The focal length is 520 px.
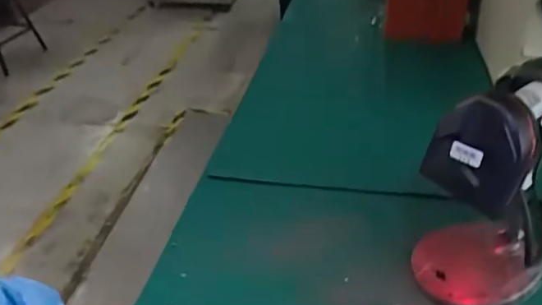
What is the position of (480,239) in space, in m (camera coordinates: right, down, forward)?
(0.221, 0.092, 0.540)

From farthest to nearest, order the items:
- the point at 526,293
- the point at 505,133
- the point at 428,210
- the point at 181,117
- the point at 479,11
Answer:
the point at 181,117, the point at 479,11, the point at 428,210, the point at 526,293, the point at 505,133

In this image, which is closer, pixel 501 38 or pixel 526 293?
pixel 526 293

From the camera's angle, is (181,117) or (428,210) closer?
(428,210)

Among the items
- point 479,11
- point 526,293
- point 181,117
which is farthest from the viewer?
point 181,117

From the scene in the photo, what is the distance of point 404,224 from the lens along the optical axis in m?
0.590

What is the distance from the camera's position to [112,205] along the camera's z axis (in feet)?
6.087

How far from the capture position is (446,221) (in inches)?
22.78

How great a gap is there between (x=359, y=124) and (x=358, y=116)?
0.67 inches

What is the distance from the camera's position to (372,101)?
1050 millimetres

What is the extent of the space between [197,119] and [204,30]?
0.701 metres

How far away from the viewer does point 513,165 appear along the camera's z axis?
373 mm

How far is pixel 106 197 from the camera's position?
73.98 inches

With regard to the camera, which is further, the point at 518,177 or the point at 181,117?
the point at 181,117

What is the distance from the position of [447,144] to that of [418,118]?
667mm

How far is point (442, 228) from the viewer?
57.4 centimetres

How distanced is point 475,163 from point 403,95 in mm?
639

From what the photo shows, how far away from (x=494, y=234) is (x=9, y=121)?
2303 mm

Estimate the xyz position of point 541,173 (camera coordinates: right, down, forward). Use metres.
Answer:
(0.326, 0.026, 0.616)

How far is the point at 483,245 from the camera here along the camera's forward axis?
533 mm

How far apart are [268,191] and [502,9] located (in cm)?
74.1

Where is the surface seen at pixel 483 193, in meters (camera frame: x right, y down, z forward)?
(0.161, 0.031, 0.389)

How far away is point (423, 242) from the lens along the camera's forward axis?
21.90 inches
